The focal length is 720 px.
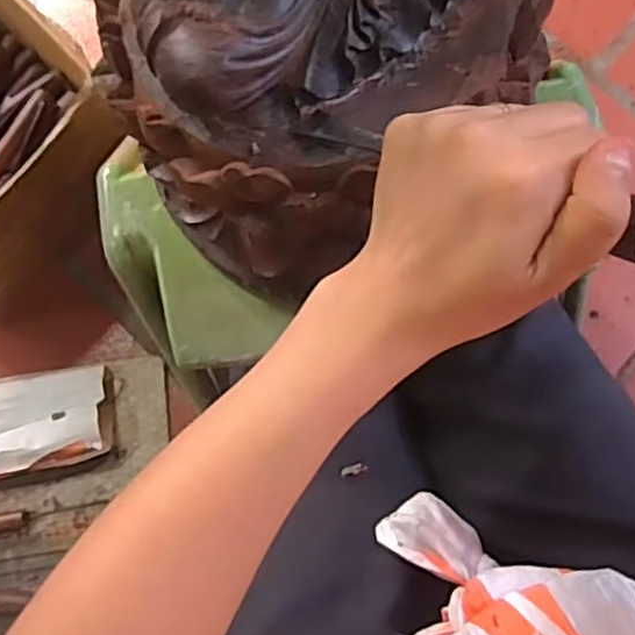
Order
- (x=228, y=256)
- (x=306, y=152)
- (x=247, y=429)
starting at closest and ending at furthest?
(x=247, y=429)
(x=306, y=152)
(x=228, y=256)

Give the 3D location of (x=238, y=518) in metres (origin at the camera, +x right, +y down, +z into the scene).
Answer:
(-0.027, 0.072, 0.274)

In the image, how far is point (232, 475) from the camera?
0.886 ft

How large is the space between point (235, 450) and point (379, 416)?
223mm

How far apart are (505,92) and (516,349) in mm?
179

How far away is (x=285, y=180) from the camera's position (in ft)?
1.06

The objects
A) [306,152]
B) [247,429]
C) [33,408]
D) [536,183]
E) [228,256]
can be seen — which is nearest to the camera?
[536,183]

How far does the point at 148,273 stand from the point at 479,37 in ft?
0.79

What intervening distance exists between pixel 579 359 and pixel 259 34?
294 millimetres

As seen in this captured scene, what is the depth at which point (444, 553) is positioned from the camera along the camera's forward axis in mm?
398

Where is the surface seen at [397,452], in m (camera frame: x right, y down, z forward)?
(0.055, 0.088, 0.478)

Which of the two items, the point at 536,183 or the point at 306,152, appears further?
the point at 306,152

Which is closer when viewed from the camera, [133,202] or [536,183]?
[536,183]

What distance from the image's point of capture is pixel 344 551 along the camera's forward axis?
0.42 m

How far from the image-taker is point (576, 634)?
32.4 centimetres

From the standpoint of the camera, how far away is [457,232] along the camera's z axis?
0.776 feet

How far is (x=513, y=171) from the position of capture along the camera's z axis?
0.22 meters

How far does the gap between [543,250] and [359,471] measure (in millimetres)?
255

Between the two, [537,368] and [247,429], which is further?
[537,368]

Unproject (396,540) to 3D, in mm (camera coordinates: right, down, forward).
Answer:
(48, 126, 420)

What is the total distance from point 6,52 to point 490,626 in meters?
0.66

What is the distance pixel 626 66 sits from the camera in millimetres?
727

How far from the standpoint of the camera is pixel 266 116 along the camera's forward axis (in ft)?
1.06
